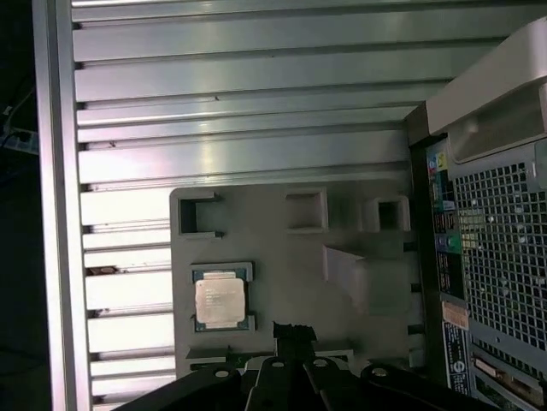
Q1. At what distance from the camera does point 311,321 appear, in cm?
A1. About 31.6 cm.

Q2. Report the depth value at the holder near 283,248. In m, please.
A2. About 0.316 m.

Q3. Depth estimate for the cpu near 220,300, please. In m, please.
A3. About 0.298 m.

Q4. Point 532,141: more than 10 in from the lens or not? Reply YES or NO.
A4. NO.

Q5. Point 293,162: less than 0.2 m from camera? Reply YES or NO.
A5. NO.

